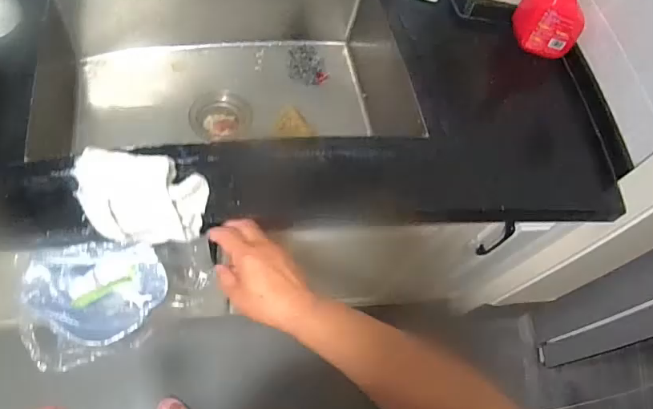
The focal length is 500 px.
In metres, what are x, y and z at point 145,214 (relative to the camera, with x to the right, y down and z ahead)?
(-0.206, 0.009, 0.543)

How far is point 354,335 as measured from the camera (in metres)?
0.419

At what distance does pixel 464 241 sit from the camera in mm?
833

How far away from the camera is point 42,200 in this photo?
0.539m

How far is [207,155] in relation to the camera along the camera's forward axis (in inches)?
23.60

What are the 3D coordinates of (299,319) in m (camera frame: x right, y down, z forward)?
(-0.023, 0.100, 0.426)

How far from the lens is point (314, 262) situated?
3.287ft

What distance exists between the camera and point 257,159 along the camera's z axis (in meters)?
0.614

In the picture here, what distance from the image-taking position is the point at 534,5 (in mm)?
750

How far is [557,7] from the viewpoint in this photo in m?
0.729

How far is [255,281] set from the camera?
440 mm
